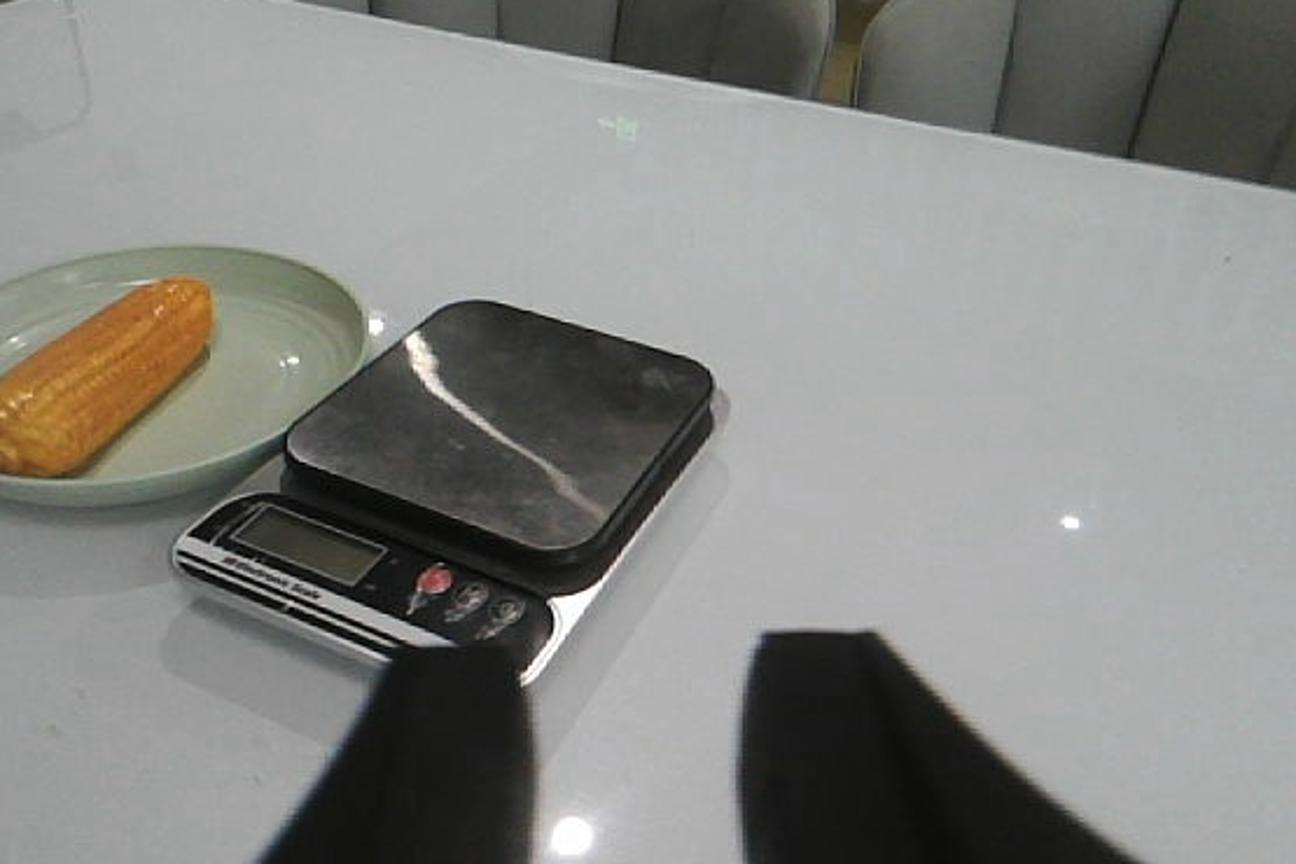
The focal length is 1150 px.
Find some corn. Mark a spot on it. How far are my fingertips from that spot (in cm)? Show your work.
Where the fingertips would meet: pixel (638, 722), depth ~ 11.7 cm
Corn: pixel (85, 386), depth ~ 46.5 cm
Forward = object depth - fingertip depth = 46.5 - 11.7 = 34.8 cm
Right of the fingertips ~ -21.4 cm
Down from the fingertips ~ -4.0 cm
Total distance = sqrt(forward**2 + right**2 + down**2) = sqrt(34.8**2 + (-21.4)**2 + (-4.0)**2) = 41.0 cm
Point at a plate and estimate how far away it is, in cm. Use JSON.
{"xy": [293, 335], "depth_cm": 56.3}
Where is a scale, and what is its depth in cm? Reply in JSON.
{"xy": [472, 482], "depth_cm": 42.6}
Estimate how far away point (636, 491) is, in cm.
43.2
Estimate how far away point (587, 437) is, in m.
0.45
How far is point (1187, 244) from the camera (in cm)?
72.0
